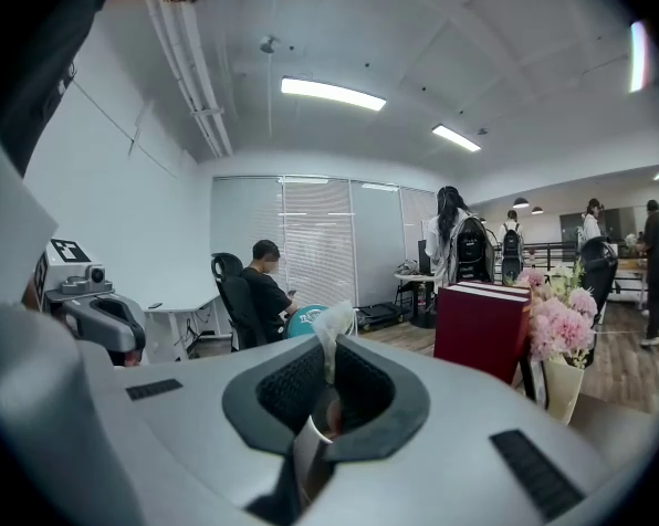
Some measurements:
### Find the distance between the point at (359, 157) and the camera. Tell me briefly.
Looks like 2.72 metres.

### Under 1.3 metres from the camera, the point at (387, 191)?
No

### Depth to the point at (457, 126), please. Tell me briefly.
Depth: 2.29 metres.

### How far is the point at (354, 132) away from the point at (323, 146)? Tell me briefly.
Close to 0.76 metres.

